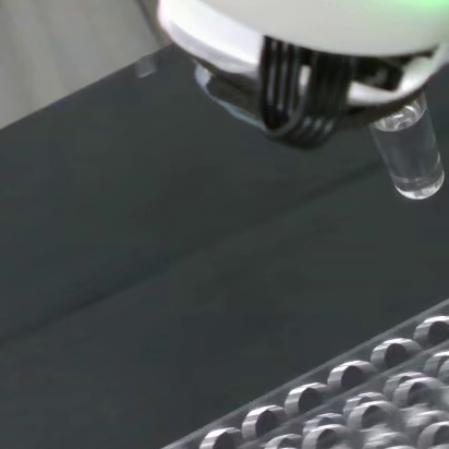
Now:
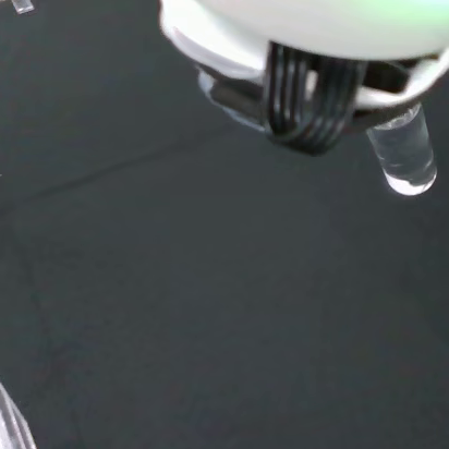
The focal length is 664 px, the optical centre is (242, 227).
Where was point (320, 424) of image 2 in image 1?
out of view
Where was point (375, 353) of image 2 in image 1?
out of view
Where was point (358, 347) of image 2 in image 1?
out of view
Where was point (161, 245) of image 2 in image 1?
out of view
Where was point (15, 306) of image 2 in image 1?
out of view
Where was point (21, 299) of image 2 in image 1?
out of view
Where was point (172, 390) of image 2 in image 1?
out of view
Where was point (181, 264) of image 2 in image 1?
out of view
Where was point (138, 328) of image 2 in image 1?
out of view
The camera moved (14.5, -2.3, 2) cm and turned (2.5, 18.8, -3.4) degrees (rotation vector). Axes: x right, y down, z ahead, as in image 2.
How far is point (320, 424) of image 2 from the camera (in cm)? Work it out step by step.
Match in image 1: out of view, so can't triangulate
Depth ~ 37.9 cm
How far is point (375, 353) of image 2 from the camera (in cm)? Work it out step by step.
Match in image 1: out of view, so can't triangulate
Depth ~ 40.8 cm
